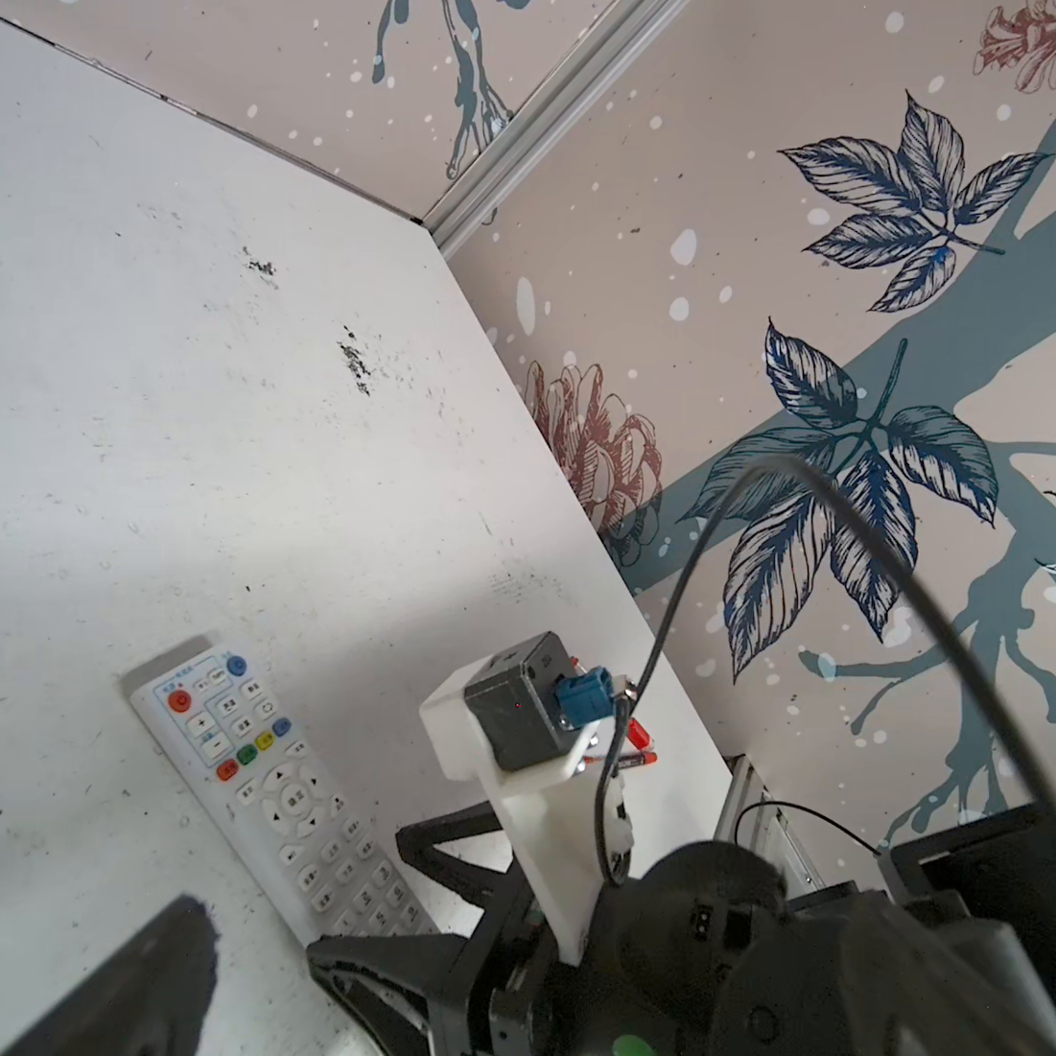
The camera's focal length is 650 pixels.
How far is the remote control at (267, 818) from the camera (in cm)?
28.0
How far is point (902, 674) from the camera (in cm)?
68.1
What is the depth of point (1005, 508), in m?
0.615
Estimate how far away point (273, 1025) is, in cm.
24.8
